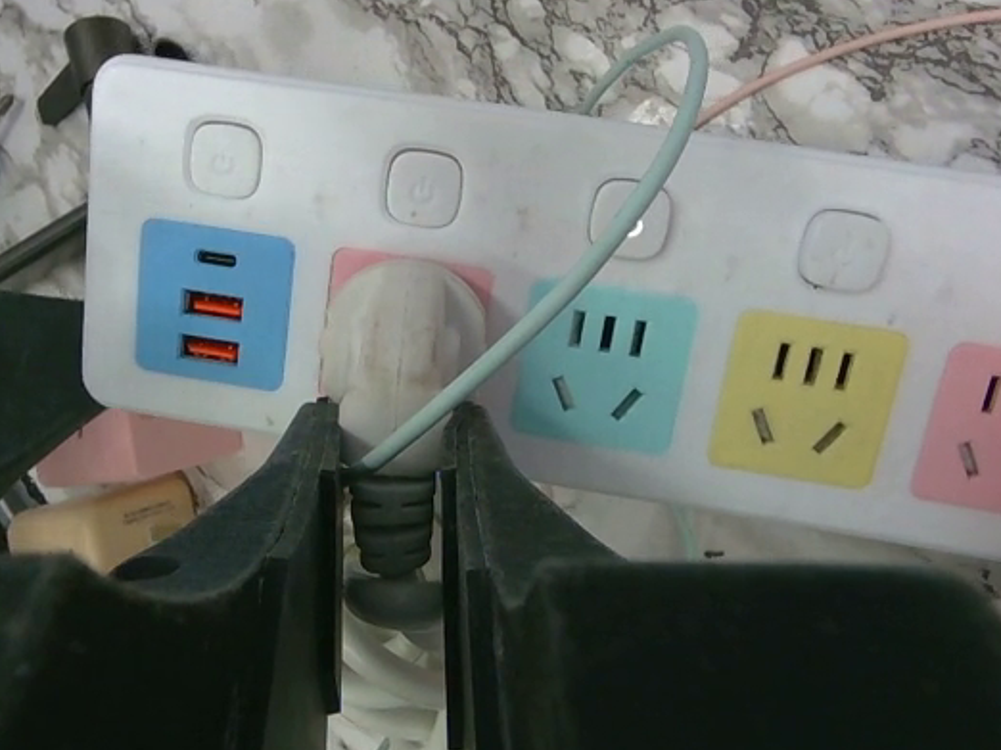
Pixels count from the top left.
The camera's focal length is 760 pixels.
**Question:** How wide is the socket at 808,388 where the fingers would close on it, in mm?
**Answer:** 34 mm or so.

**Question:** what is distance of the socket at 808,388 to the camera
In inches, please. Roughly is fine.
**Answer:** Estimated at 6 in.

